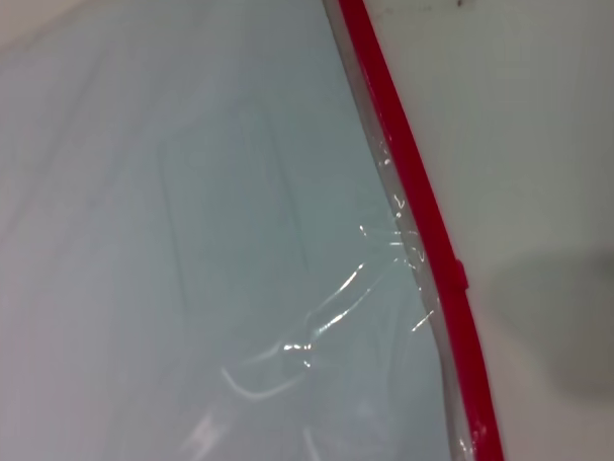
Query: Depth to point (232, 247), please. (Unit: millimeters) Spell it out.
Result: Two hundred ninety-two millimetres
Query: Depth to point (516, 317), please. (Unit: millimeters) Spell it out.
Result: Two hundred thirty-six millimetres
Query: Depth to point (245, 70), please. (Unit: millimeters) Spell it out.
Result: Three hundred eleven millimetres
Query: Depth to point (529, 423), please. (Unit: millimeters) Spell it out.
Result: Two hundred twenty-six millimetres
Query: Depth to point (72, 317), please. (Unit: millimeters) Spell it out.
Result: Three hundred seventeen millimetres
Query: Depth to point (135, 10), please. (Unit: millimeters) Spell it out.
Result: Three hundred forty-six millimetres
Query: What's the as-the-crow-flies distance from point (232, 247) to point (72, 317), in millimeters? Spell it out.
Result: Ninety-six millimetres
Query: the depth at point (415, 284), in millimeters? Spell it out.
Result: Two hundred fifty-seven millimetres
